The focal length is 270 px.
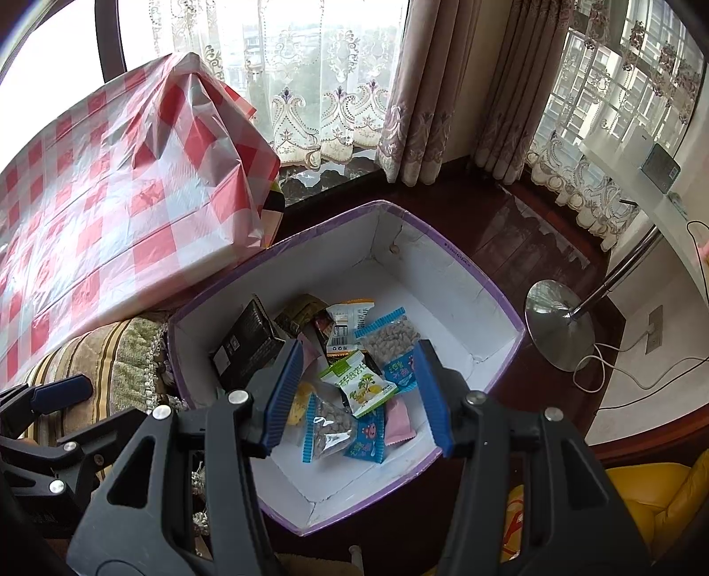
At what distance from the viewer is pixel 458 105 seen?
3.220 feet

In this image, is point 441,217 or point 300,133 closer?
point 300,133

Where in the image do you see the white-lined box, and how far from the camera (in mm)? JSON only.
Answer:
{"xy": [443, 282], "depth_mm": 338}

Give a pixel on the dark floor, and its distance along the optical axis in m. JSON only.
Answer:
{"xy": [509, 230], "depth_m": 1.341}

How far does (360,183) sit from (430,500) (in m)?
1.243

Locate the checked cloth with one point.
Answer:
(110, 185)

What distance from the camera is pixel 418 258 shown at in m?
0.353

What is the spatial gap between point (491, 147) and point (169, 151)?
1478mm

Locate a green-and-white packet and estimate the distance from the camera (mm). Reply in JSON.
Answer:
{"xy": [361, 386], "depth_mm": 277}

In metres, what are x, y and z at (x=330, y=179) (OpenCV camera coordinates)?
(-0.124, -0.415, 1.130)

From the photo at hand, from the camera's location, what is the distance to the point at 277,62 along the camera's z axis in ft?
2.190

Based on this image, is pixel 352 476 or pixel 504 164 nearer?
pixel 352 476

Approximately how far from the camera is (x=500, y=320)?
0.917 ft

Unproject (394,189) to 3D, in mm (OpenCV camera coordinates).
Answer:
(171, -423, 1292)

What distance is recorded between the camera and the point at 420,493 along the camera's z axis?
0.565m

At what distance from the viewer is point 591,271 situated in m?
1.224

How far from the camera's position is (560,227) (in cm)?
131.9

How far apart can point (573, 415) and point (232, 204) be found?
48.25 inches

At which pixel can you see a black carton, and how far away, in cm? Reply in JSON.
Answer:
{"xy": [246, 345], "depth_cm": 26.5}

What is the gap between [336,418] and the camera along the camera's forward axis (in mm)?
264

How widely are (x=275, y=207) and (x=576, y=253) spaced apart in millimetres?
1683

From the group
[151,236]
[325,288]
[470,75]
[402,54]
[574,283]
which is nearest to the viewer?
[151,236]
